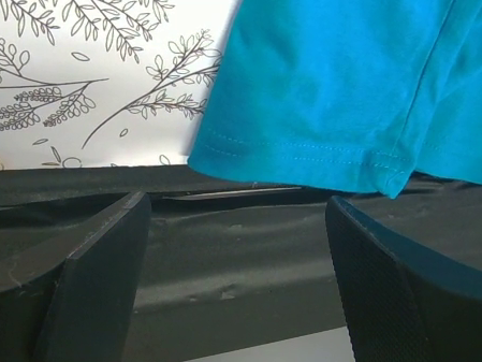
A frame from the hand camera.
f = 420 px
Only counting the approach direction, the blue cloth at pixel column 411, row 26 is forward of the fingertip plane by 63 millimetres.
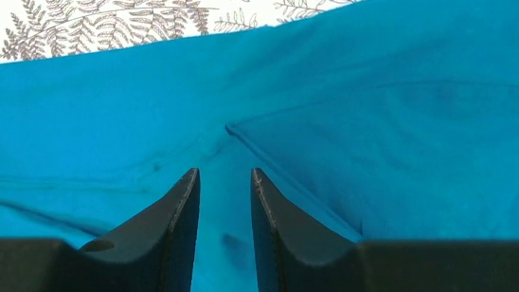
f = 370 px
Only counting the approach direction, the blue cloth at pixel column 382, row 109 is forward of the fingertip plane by 39 millimetres.
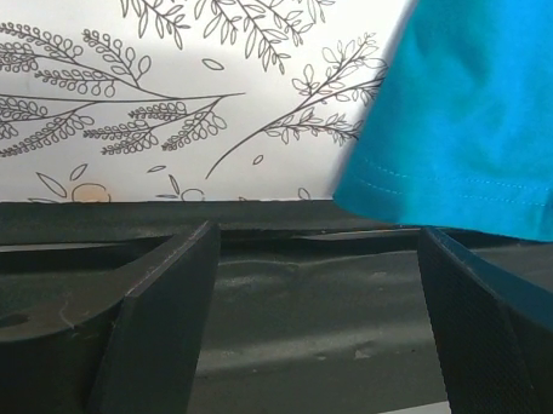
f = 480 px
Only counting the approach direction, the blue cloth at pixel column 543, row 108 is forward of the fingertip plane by 34 millimetres.
